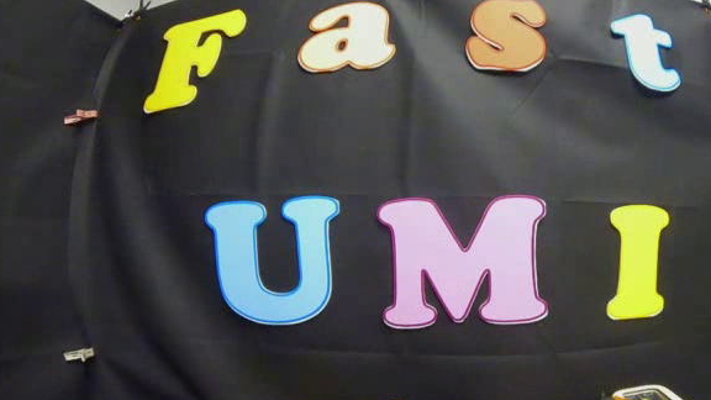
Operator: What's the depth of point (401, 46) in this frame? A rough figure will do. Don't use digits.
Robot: Thirty-one inches.
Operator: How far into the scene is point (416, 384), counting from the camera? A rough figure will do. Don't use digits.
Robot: Twenty-nine inches.
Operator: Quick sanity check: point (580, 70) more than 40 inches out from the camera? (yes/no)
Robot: No.
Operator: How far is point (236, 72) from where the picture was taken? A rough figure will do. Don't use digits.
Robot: Thirty-five inches.
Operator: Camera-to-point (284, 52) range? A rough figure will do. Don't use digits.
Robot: Thirty-four inches.
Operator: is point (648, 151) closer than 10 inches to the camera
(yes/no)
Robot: No.
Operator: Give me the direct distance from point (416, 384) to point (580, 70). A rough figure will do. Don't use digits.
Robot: Thirty-three inches.
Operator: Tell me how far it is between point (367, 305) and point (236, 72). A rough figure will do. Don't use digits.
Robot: Twenty-six inches.
